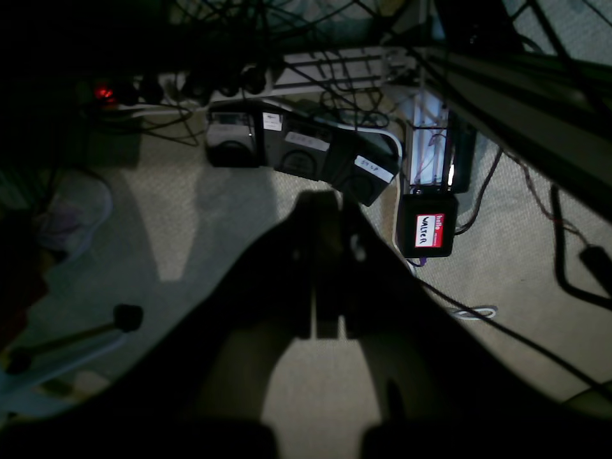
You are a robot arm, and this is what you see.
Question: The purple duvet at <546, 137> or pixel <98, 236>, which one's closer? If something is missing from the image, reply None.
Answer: None

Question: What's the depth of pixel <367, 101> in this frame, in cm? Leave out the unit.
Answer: 62.4

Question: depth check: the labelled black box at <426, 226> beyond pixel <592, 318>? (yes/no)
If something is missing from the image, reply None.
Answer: no

